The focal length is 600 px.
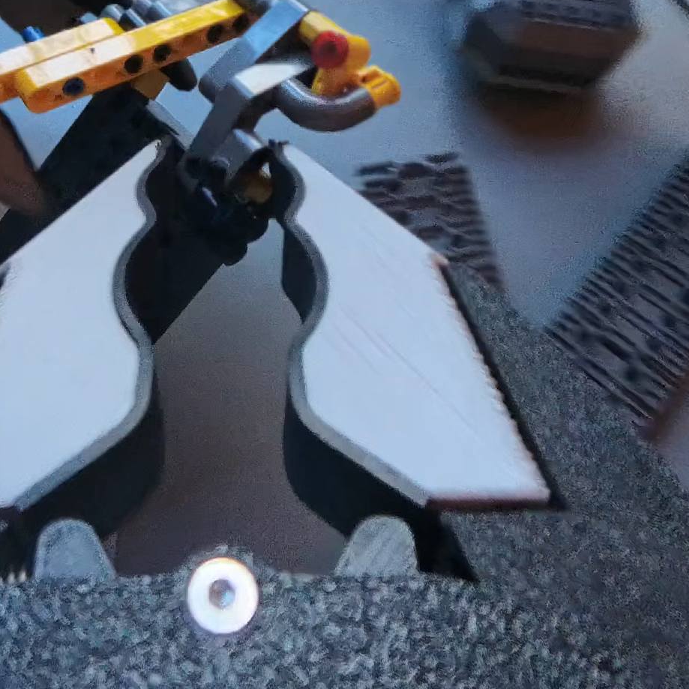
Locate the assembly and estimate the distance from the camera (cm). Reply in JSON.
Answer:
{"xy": [115, 58], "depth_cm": 12.0}

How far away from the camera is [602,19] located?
21.6 cm

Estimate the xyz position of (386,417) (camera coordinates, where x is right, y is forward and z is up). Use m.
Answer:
(0.004, 0.078, -0.007)

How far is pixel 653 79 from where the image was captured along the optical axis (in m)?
0.257

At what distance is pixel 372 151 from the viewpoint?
9.50 inches

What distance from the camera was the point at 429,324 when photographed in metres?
0.091

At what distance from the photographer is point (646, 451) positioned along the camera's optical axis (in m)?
0.081

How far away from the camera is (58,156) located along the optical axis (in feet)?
0.459

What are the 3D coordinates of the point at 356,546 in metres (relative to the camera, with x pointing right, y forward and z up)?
(0.000, 0.065, -0.018)

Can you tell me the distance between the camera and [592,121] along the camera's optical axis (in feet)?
0.821

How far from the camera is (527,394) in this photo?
0.275ft
